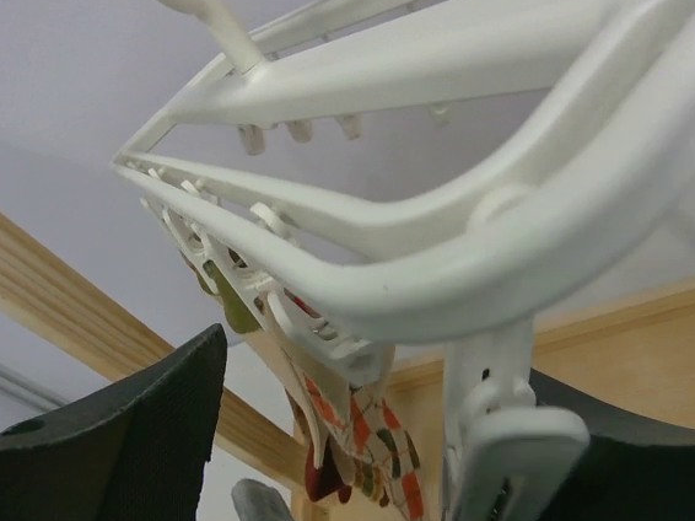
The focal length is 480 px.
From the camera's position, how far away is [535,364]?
56.3cm

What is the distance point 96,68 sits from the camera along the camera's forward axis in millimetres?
509

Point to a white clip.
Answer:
(502, 466)

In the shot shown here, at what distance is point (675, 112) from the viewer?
71 mm

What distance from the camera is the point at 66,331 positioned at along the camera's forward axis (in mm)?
302

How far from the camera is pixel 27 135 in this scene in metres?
0.55

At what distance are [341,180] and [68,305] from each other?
0.40 m

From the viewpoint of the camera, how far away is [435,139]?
0.61m

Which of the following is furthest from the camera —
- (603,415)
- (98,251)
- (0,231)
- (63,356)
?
(63,356)

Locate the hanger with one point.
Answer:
(467, 254)

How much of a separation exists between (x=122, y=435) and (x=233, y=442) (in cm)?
37.8

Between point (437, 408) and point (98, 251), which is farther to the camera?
point (98, 251)

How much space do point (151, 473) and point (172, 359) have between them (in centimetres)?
2.8

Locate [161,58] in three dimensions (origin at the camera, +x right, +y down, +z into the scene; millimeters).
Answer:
(-199, -216, 511)

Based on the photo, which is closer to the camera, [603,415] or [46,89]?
[603,415]

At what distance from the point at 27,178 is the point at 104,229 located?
0.11 metres

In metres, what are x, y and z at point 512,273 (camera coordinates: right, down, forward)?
(0.024, 0.002, 0.071)

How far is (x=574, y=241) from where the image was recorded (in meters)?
0.07

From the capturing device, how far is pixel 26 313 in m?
0.28
